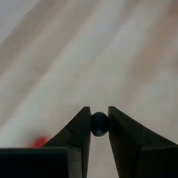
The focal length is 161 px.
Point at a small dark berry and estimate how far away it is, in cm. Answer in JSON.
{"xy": [100, 124], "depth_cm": 9.9}
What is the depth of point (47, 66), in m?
0.226
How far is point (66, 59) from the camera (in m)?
0.232
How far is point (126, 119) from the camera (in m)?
0.083
